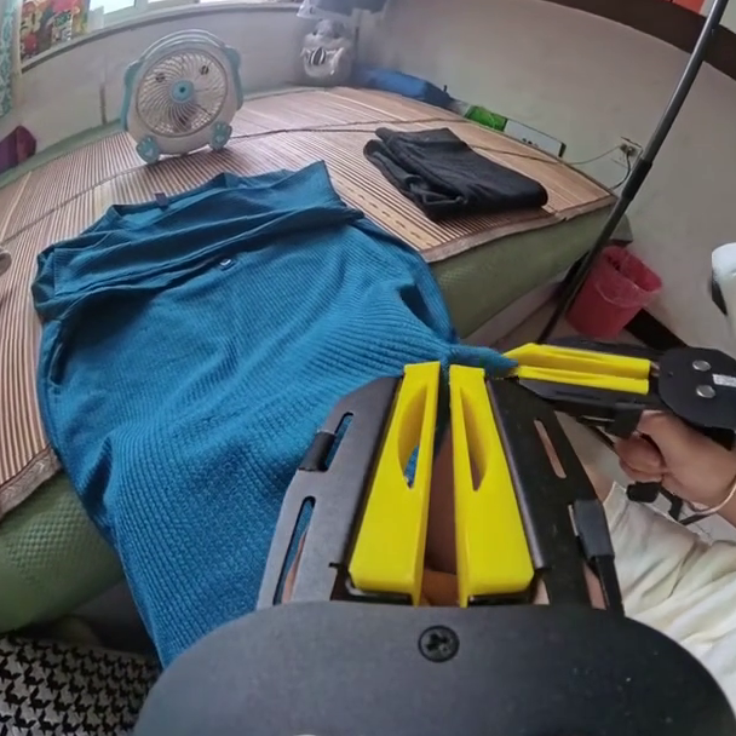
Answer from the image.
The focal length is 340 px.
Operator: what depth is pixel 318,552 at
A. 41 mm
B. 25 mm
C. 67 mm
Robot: C.
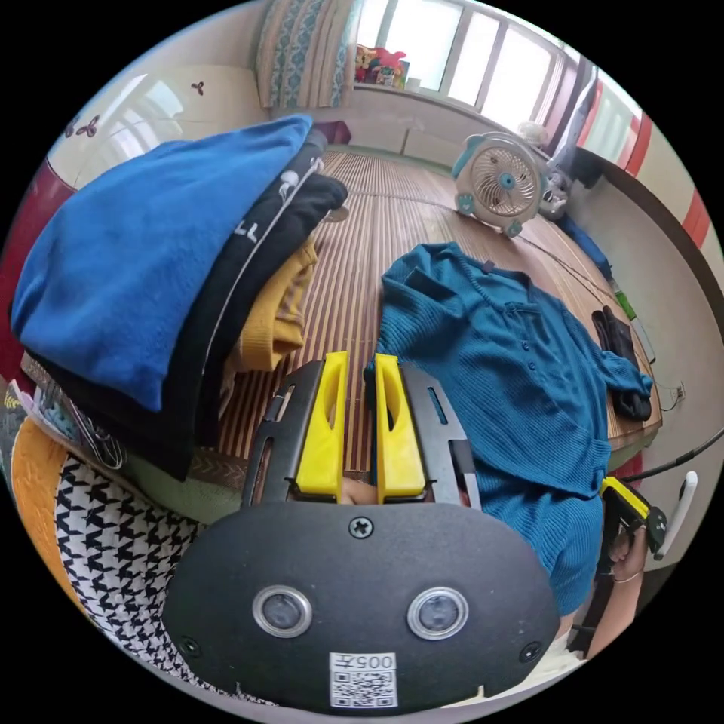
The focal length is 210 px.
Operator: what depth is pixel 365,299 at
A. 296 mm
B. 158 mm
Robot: A.
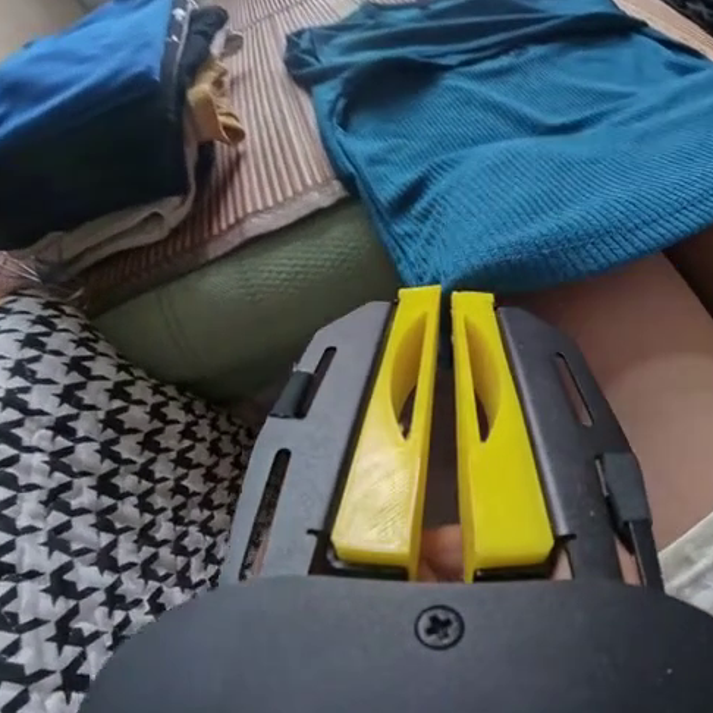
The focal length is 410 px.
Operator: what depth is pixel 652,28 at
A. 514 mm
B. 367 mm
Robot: B.
